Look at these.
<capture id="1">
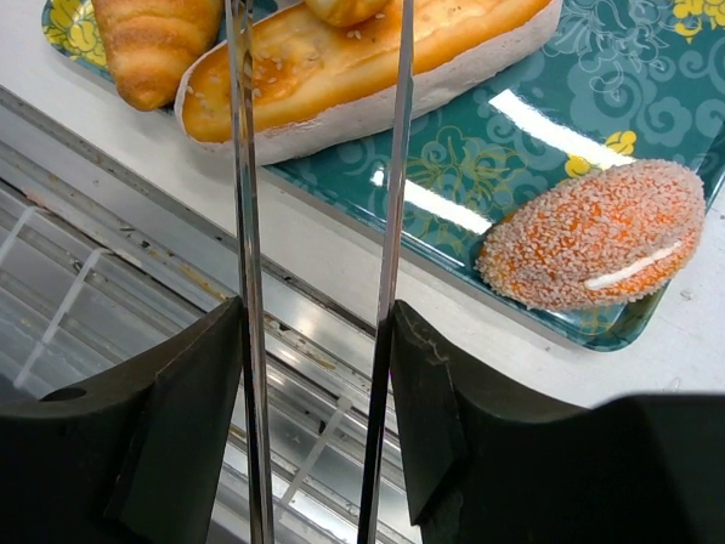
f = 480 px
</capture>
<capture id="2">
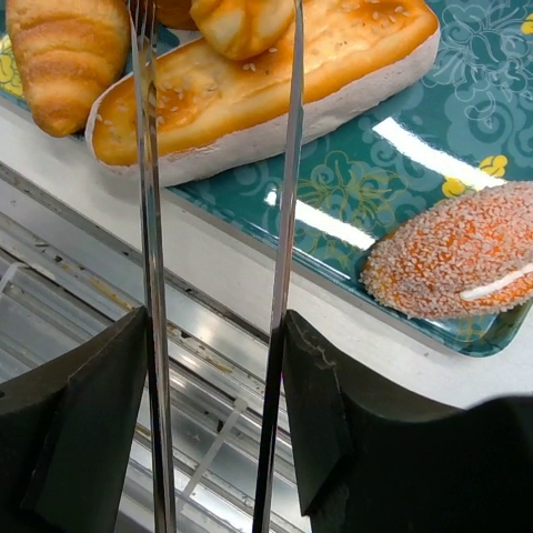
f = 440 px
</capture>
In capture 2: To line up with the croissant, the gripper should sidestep left.
